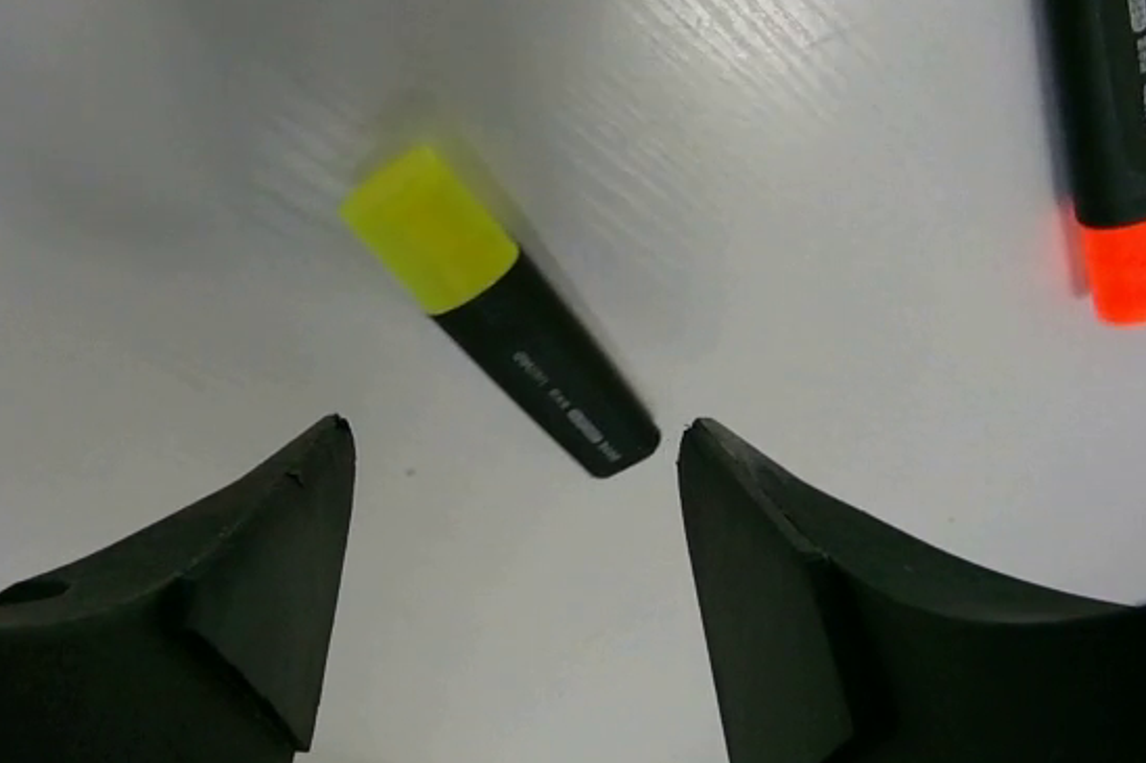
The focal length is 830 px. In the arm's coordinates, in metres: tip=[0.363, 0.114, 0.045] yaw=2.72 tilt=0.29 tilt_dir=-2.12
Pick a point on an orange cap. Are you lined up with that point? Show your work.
Orange cap: at (1136, 262)
Spot straight below the gripper: (509, 302)
Offset right in the picture ≈ 0.147 m
Offset up in the picture ≈ 0.007 m
Picture right, in the arm's axes = (cos(yaw), sin(yaw)) = (cos(2.72), sin(2.72)) = (-0.912, 0.409)
Picture up, in the arm's axes = (-sin(yaw), cos(yaw)) = (-0.409, -0.912)
Move = offset right × picture right + offset up × picture up = 0.147 × (-0.912, 0.409) + 0.007 × (-0.409, -0.912) = (-0.137, 0.054) m
Target = tip + move = (0.363, 0.114) + (-0.137, 0.054) = (0.226, 0.168) m
Distance to move = √((-0.137)² + 0.054²) = 0.147 m
Lined up (within 0.02 m)? 0.147 ≥ 0.02, so no
